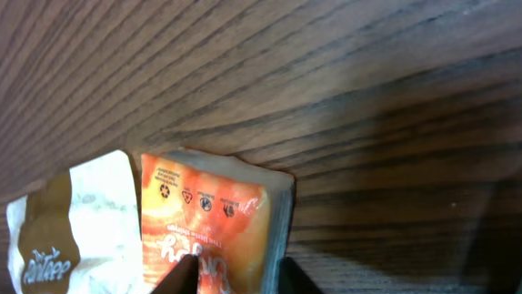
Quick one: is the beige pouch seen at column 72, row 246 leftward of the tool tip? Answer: yes
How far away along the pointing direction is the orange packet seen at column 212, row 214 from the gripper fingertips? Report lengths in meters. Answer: About 0.006 m, forward only.
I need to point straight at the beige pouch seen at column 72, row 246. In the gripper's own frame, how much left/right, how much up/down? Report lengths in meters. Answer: Move the gripper 0.088 m to the left and 0.032 m down.
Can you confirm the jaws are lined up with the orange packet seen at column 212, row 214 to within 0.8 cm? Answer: no
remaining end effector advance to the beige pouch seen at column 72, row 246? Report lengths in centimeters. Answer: 4.8 cm or so.
